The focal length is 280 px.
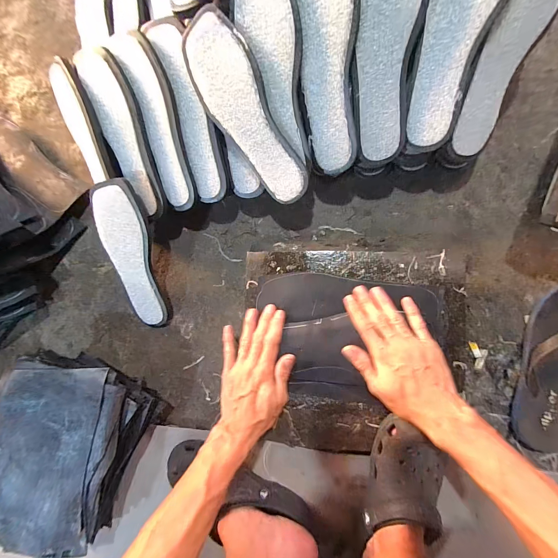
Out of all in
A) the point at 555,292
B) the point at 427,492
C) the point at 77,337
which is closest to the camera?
the point at 427,492

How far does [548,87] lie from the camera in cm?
44.7

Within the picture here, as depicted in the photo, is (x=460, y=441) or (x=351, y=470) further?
(x=351, y=470)

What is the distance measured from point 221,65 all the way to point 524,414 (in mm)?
666

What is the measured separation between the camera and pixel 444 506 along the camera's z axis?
457 mm

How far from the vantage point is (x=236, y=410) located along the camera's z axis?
40.8cm

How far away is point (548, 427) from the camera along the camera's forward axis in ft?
1.38

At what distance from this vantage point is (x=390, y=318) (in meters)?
0.39

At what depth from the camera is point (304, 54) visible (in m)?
0.36

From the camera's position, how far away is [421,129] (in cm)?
38.4

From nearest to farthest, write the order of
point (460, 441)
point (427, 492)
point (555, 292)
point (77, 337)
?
point (460, 441)
point (427, 492)
point (555, 292)
point (77, 337)

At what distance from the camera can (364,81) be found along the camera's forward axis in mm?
365

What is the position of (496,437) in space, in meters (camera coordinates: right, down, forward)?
(0.244, 0.178, 0.316)

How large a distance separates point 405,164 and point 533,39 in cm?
19.2

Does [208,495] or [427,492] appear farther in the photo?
[427,492]

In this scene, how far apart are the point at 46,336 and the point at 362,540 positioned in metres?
0.68

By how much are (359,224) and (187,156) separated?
304 millimetres

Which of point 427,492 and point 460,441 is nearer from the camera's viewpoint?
point 460,441

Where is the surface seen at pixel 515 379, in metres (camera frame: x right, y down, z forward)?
(0.369, 0.157, 0.438)

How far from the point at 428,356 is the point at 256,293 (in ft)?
0.88

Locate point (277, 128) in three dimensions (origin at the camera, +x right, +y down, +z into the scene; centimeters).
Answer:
(-0.2, -20.9, 39.1)

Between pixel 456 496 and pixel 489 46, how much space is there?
2.099 feet

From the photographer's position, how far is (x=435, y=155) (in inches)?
17.83
